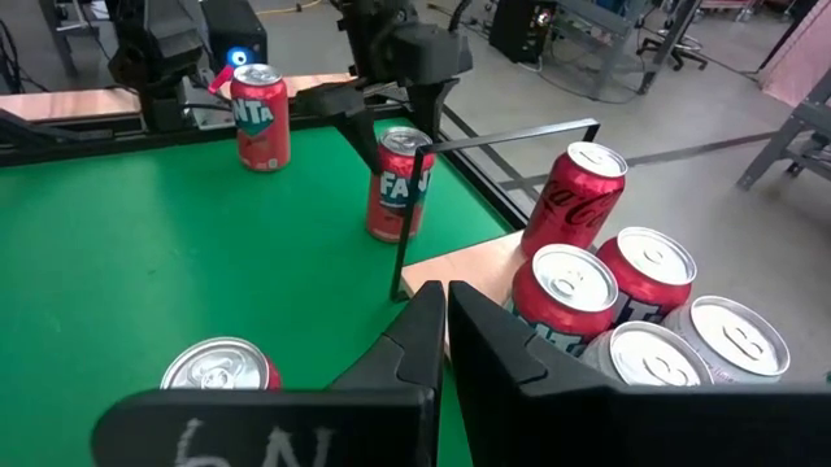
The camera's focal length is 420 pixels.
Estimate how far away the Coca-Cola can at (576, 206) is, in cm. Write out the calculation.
Physical size ≈ 6.1 cm
Opposite edges: (543, 191), (606, 219)
Size in the image = √((606 − 543)² + (219 − 191)²) = 69 px
Depth = focal length × physical size / size in the image = 420 × 6.1 / 69 = 37.1 cm
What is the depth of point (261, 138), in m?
0.516
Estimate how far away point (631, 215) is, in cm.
206.5
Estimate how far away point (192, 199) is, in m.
0.498
